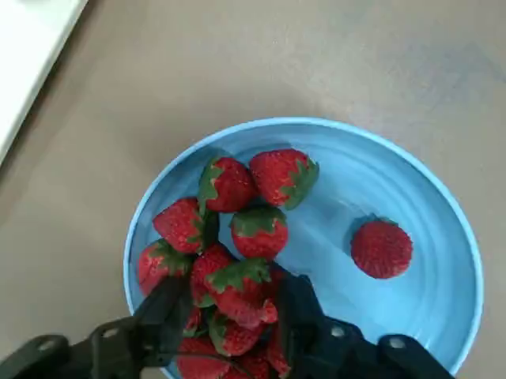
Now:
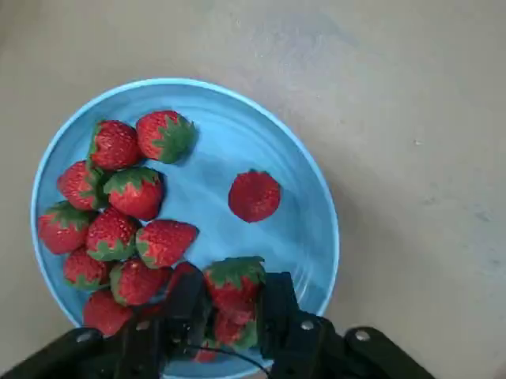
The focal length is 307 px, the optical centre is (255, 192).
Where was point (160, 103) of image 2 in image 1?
[281, 140]
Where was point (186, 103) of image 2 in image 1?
[312, 142]
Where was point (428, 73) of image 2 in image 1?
out of view
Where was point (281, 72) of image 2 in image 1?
[418, 111]
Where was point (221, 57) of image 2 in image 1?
[351, 90]
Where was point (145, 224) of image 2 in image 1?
hidden
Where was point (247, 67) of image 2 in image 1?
[379, 103]
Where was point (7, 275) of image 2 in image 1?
[80, 305]
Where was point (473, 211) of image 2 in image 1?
out of view
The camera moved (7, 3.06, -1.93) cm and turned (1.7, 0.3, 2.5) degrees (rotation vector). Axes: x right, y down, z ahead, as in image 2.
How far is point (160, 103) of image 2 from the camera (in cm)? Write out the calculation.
Match in image 1: (281, 140)
Lens distortion: small
Corrected for the turn = (281, 140) rotated by (-1.7, -0.3, -2.5) degrees = (277, 148)
Parallax in x = 277 - 160 = 117 px
Pixels from centre = 277 - 255 = 22 px
Depth = (focal length * move right - pixels from centre * move ahead) / parallax = (307 * 7 - 22 * (-1.93)) / 117 = (2149 - (-42.46)) / 117 = 2191.46 / 117 = 18.7 cm
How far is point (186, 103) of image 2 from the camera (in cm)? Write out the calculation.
Match in image 1: (312, 142)
Lens distortion: small
Corrected for the turn = (312, 142) rotated by (-1.7, -0.3, -2.5) degrees = (308, 149)
Parallax in x = 308 - 186 = 122 px
Pixels from centre = 308 - 255 = 53 px
Depth = (focal length * move right - pixels from centre * move ahead) / parallax = (307 * 7 - 53 * (-1.93)) / 122 = (2149 - (-102.29)) / 122 = 2251.29 / 122 = 18.5 cm
